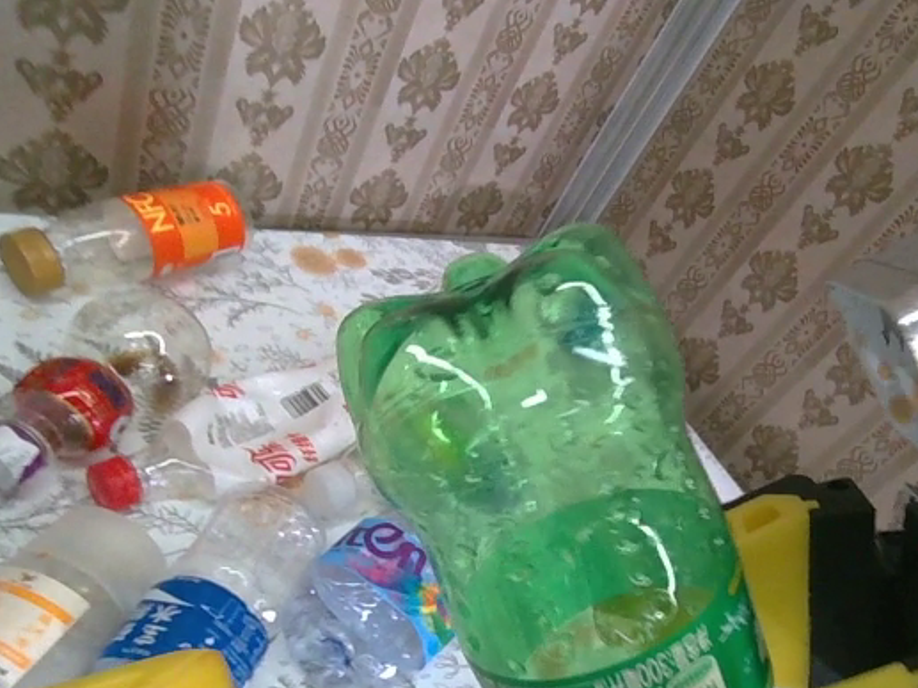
> Splitting the photo into two halves along a vertical line through the gripper, is the white-labelled bottle at <63, 596> found in the left or right part?
left
> To push the white-labelled bottle at <63, 596> toward the green bottle at <515, 395>, which side of the white-labelled bottle at <63, 596> does my hand go on, right or left, from the camera's view?
left
> Relative to the green bottle at <515, 395>, does the white-labelled bottle at <63, 596> belong to the background or the foreground of the shot?
the background
> A robot reported the white-labelled bottle at <63, 596> as the less distant object compared with the green bottle at <515, 395>. Was that report accurate?
no
